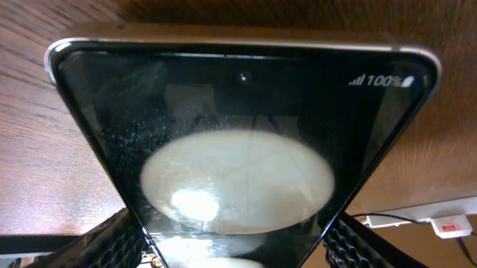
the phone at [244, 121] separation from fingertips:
5 centimeters
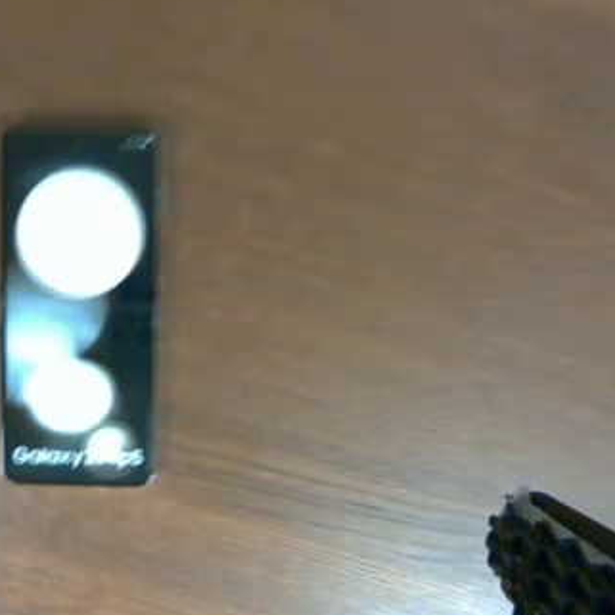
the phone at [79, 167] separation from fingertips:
22 centimeters
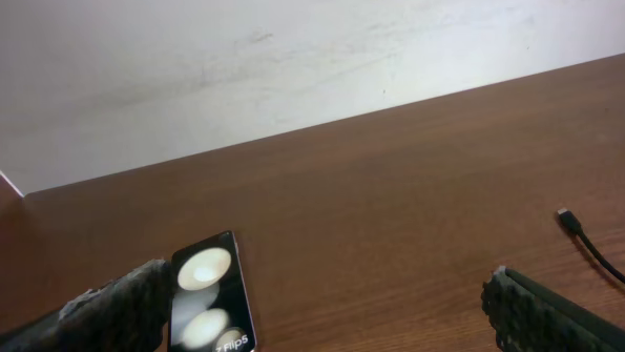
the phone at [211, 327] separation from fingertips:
25 centimeters
